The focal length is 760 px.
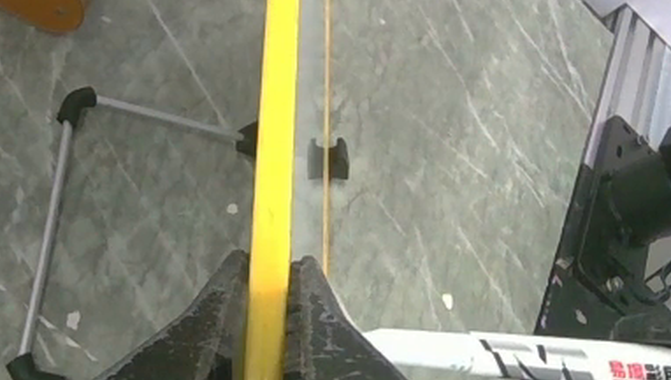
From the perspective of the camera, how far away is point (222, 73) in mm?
463

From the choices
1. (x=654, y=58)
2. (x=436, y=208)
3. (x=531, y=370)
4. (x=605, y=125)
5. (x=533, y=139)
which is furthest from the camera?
(x=654, y=58)

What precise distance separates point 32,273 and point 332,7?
29.9 cm

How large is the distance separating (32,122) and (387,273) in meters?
0.227

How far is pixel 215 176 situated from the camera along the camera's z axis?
429 millimetres

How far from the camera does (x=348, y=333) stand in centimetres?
10.1

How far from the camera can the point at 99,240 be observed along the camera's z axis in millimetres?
373

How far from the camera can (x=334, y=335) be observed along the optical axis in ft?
0.328

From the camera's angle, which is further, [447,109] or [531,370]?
[447,109]

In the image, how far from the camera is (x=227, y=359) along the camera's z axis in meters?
0.091

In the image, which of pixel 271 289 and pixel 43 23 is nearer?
pixel 271 289

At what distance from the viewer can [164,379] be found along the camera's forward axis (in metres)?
0.085

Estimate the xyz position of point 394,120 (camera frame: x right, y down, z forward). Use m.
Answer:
(0.041, -0.049, 0.539)

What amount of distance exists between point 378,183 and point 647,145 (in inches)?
13.44

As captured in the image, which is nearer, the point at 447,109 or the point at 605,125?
the point at 447,109

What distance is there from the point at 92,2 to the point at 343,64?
0.587ft

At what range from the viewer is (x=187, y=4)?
46.9 cm

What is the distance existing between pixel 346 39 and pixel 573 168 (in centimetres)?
23.6

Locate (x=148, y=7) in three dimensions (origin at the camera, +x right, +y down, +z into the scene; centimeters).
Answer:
(-11.3, -10.9, 45.1)

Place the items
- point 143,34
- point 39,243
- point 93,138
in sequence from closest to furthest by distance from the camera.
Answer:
point 39,243 < point 93,138 < point 143,34

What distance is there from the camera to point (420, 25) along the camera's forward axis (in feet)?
1.980

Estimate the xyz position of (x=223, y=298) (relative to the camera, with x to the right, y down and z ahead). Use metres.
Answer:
(-0.017, 0.016, 0.114)

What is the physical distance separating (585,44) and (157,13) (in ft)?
1.509
